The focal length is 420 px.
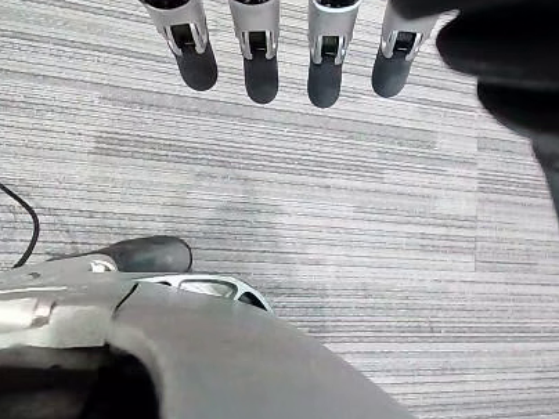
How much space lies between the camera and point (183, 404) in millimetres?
103

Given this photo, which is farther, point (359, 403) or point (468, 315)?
point (468, 315)

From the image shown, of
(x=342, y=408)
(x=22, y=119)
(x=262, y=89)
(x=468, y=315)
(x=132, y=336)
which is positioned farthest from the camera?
(x=468, y=315)

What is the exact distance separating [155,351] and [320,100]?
115 millimetres

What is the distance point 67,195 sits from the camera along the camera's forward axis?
0.57 metres

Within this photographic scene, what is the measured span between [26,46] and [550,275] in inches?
34.74

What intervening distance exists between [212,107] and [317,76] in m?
0.47

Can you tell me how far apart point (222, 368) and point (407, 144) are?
61.6 cm

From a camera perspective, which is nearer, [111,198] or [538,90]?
[538,90]

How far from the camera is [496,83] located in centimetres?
7.5

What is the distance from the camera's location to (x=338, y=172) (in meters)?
0.65

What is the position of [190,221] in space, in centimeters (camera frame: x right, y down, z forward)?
(-12.2, 1.7, 60.0)

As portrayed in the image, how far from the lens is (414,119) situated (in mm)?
672

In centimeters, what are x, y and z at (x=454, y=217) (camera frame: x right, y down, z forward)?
(29.3, 1.4, 68.4)

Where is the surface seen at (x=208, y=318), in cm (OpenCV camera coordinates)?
(-2.2, 3.4, 13.6)

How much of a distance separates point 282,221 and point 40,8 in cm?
42.8

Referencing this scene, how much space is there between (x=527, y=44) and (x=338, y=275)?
59.5 centimetres

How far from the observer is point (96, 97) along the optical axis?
580 mm

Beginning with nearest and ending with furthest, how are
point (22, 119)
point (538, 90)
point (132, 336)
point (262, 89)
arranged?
1. point (538, 90)
2. point (132, 336)
3. point (262, 89)
4. point (22, 119)

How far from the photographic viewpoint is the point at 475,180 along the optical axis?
2.273ft

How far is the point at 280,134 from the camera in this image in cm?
62.7

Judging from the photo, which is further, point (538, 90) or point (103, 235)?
point (103, 235)

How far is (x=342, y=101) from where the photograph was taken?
25.51 inches
